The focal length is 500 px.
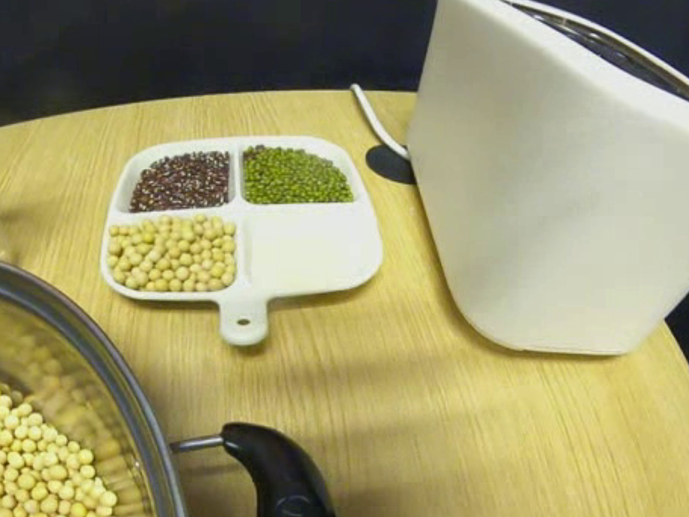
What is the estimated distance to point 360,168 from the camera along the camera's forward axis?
35.8 cm

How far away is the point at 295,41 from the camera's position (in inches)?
18.16

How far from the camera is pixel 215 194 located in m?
0.30

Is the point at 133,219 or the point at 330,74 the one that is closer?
the point at 133,219

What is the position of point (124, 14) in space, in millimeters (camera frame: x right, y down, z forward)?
(-195, -290, 394)

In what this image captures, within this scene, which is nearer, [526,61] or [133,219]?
[526,61]

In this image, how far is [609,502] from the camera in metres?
0.18

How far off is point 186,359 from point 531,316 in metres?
0.16

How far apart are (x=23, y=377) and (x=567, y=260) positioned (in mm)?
227

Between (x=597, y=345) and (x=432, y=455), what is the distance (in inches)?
4.39

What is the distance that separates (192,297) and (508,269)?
148 millimetres

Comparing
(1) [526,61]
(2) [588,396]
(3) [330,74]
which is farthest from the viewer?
(3) [330,74]

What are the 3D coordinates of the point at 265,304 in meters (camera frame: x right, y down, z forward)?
(-0.037, 0.024, 0.222)

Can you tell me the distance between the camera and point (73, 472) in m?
0.15

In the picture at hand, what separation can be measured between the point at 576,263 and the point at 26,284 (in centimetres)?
20.7

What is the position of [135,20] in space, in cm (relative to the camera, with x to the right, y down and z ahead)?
(-18.6, -28.2, 40.2)

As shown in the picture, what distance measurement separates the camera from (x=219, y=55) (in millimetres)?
455

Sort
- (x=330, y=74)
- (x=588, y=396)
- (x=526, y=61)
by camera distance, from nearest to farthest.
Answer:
1. (x=526, y=61)
2. (x=588, y=396)
3. (x=330, y=74)

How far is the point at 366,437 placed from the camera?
19.4 centimetres

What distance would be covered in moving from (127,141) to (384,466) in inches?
13.34

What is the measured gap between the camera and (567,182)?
16.2 centimetres

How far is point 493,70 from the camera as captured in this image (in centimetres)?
20.0

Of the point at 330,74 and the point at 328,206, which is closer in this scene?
the point at 328,206
